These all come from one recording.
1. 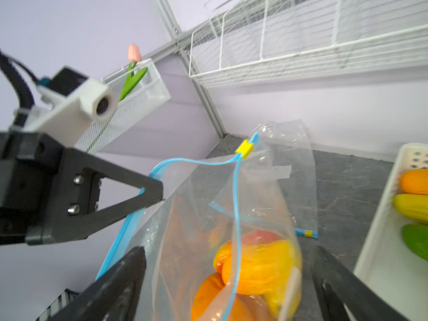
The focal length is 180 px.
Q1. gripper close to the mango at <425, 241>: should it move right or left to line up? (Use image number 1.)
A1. right

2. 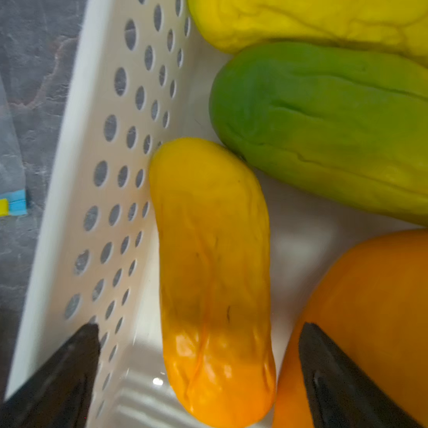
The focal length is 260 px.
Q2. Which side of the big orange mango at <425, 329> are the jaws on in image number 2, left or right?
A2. left

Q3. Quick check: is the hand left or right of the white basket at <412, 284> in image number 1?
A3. left

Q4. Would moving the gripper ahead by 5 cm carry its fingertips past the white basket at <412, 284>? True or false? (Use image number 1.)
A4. false

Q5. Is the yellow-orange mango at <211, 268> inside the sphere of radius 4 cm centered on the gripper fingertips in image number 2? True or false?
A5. true

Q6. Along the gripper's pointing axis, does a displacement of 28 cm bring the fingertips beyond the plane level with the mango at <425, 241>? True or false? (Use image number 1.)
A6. true

